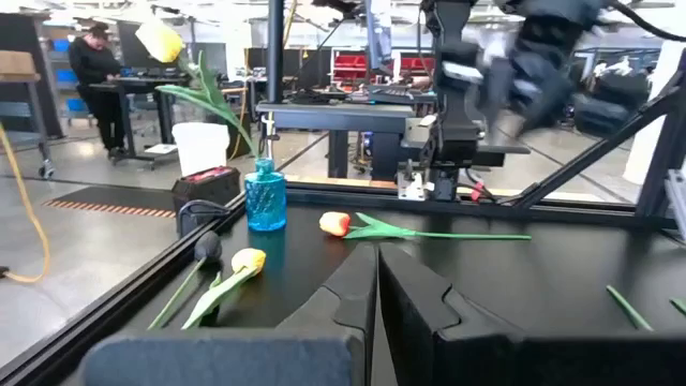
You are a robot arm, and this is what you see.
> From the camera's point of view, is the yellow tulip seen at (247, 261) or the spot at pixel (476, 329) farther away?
The yellow tulip seen at (247, 261), by depth.
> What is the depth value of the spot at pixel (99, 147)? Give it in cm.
I'd say 447.7 centimeters.
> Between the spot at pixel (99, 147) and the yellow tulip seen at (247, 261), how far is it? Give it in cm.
Roughly 516.2 centimeters in a straight line.
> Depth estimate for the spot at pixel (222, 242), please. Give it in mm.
It's roughly 506 millimeters from the lens.
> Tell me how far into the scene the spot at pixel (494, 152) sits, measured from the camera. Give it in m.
It's 0.974 meters away.
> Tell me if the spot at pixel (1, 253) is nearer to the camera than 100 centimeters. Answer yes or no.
No
